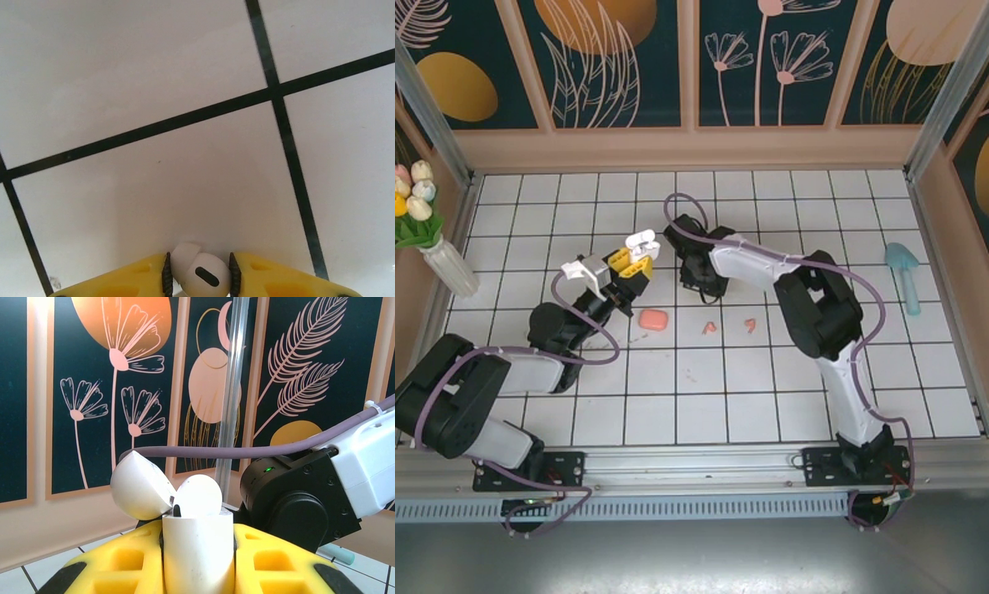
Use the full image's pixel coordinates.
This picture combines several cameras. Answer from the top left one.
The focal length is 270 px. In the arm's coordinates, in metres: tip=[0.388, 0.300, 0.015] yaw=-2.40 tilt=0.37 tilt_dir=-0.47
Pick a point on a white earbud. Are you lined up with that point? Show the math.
White earbud: pixel (207, 278)
Spot straight below the gripper: (200, 268)
Offset right in the image ~ 0.004 m
Offset up in the image ~ 0.001 m
Image right, in the arm's axes = (cos(yaw), sin(yaw)) = (cos(-2.40), sin(-2.40)) = (-0.737, -0.675)
Image up, in the arm's axes = (-sin(yaw), cos(yaw)) = (0.675, -0.737)
Move = offset right * image right + offset up * image up = 0.004 * (-0.737, -0.675) + 0.001 * (0.675, -0.737) = (-0.002, -0.003) m
Goal = tip + move = (0.388, 0.300) + (-0.002, -0.003) = (0.386, 0.297) m
Distance to move = sqrt((-0.002)**2 + (-0.003)**2) = 0.004 m
Lined up (within 0.02 m)? 0.004 < 0.02, so yes
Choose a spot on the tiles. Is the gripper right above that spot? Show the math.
Tiles: pixel (182, 158)
Spot straight below the gripper: (200, 268)
Offset right in the image ~ -0.006 m
Offset up in the image ~ 0.038 m
Image right, in the arm's axes = (cos(yaw), sin(yaw)) = (cos(-2.40), sin(-2.40)) = (-0.737, -0.675)
Image up, in the arm's axes = (-sin(yaw), cos(yaw)) = (0.675, -0.737)
Move = offset right * image right + offset up * image up = -0.006 * (-0.737, -0.675) + 0.038 * (0.675, -0.737) = (0.030, -0.024) m
Goal = tip + move = (0.388, 0.300) + (0.030, -0.024) = (0.418, 0.276) m
Distance to move = sqrt(0.030**2 + (-0.024)**2) = 0.038 m
Lined up (within 0.02 m)? 0.038 >= 0.02, so no
